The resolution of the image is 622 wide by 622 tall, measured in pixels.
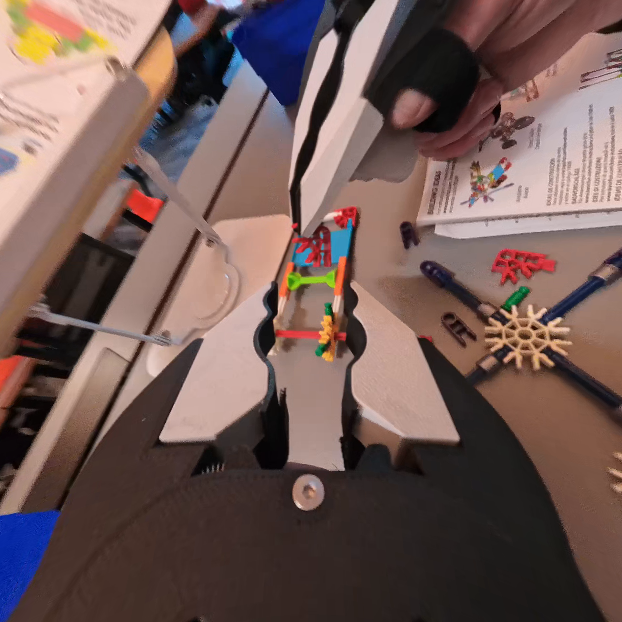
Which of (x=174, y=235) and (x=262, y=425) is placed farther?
(x=174, y=235)

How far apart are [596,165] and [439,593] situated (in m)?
0.222

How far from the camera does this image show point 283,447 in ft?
0.666

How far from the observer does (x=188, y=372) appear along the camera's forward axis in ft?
0.261

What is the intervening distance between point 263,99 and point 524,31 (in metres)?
0.475

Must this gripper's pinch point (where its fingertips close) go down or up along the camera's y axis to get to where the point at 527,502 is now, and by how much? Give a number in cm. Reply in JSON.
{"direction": "down", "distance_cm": 5.3}

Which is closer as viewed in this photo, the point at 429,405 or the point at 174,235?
the point at 429,405

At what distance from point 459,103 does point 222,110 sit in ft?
2.009

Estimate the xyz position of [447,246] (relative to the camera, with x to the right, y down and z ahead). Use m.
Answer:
(0.104, -0.050, 0.199)

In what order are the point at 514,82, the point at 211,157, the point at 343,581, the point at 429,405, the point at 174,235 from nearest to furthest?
1. the point at 343,581
2. the point at 429,405
3. the point at 514,82
4. the point at 174,235
5. the point at 211,157

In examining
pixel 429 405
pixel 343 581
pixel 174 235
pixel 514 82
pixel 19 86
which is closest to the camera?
pixel 343 581

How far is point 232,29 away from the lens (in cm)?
34.0

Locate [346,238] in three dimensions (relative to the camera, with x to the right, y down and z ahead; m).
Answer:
(0.033, -0.067, 0.242)

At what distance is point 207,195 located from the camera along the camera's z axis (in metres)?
0.440

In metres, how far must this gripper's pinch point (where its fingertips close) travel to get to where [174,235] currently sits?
0.395

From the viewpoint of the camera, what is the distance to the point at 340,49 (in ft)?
0.414

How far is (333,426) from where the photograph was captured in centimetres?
19.2

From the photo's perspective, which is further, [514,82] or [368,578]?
[514,82]

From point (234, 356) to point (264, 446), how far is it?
14.5cm

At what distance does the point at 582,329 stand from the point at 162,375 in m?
0.204

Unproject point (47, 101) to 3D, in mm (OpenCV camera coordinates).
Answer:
(-177, -141, 176)

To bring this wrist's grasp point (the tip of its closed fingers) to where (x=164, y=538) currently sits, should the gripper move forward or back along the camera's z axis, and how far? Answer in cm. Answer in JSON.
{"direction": "back", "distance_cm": 10.8}

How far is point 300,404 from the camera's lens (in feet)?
0.695

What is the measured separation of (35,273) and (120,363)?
0.259 meters

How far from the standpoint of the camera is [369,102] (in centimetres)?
10.6

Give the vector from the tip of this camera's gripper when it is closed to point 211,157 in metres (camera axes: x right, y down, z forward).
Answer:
(-0.188, -0.272, 0.338)

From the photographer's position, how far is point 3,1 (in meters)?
0.176
